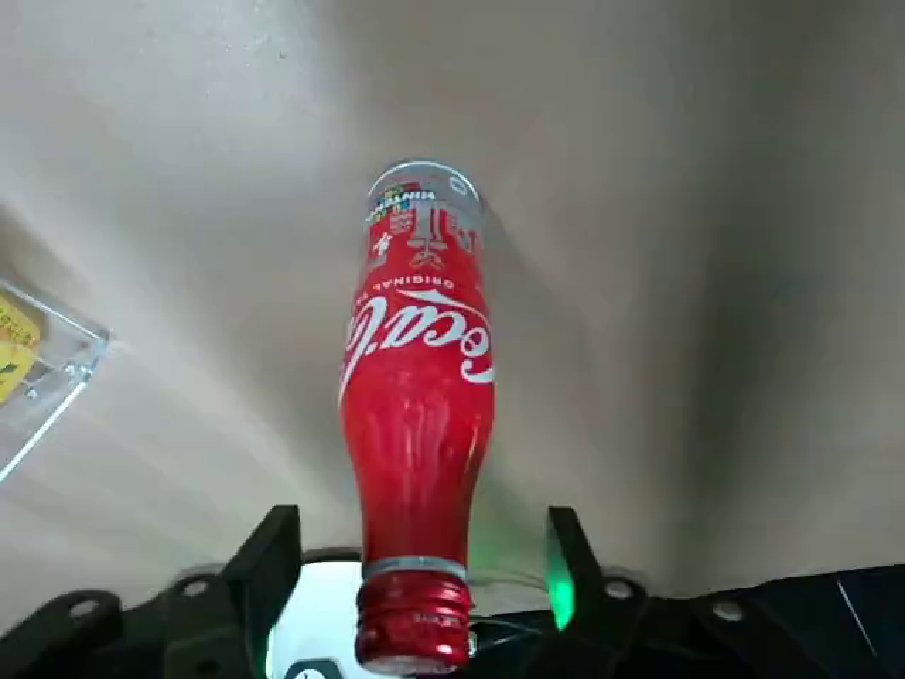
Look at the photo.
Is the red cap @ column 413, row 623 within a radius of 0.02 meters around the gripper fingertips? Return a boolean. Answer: False
